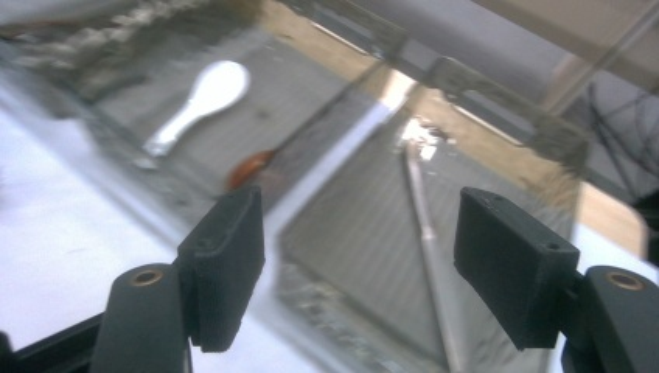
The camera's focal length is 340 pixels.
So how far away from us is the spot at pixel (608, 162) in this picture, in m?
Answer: Looks like 1.441 m.
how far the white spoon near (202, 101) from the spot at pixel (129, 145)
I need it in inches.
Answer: The distance is about 4.7 in.
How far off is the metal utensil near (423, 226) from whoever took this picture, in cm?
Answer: Around 29.7 cm.
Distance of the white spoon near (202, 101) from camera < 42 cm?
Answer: Yes
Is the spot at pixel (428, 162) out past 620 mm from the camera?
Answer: No
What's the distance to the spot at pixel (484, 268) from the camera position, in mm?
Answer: Looks like 86 mm.
